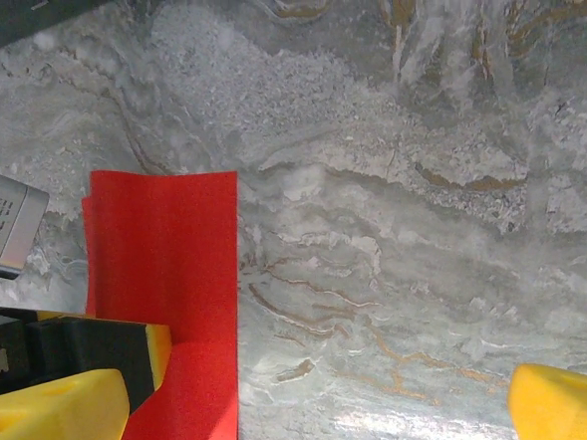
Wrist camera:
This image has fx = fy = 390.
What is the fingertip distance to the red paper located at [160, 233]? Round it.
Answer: 18 cm
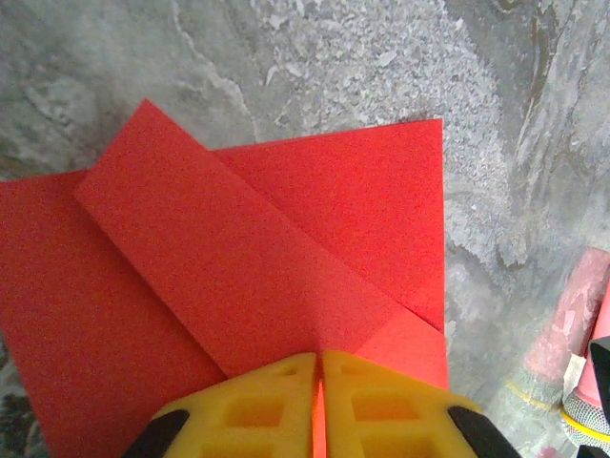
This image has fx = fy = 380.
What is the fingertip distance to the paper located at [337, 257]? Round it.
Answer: 3 cm
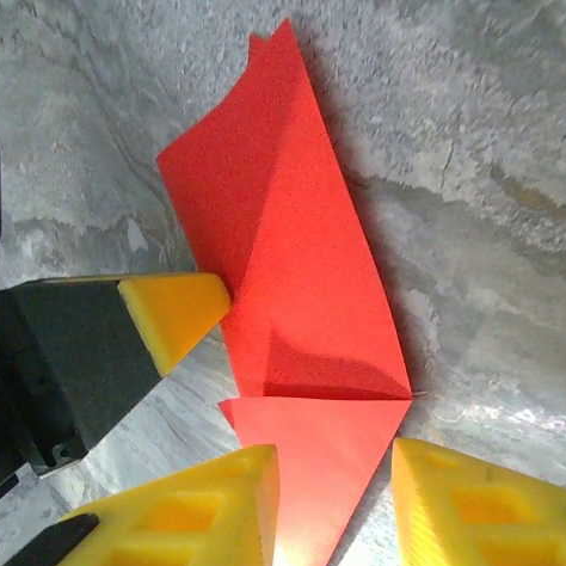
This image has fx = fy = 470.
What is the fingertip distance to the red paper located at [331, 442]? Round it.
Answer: 7 cm
